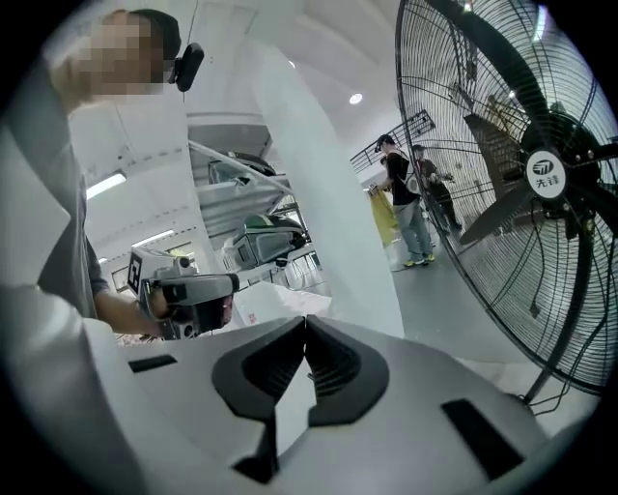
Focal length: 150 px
more remote of the spot at (398, 198) and the spot at (311, 126) - The spot at (398, 198)
Euclidean distance the spot at (410, 207) to the spot at (225, 129) - 182.1cm
the spot at (338, 194) to the spot at (315, 119) straight line - 41.9cm
the spot at (386, 159) ↔ the spot at (398, 198) distance - 45.5cm
depth gap the spot at (410, 207) vs the spot at (338, 194) - 82.3cm
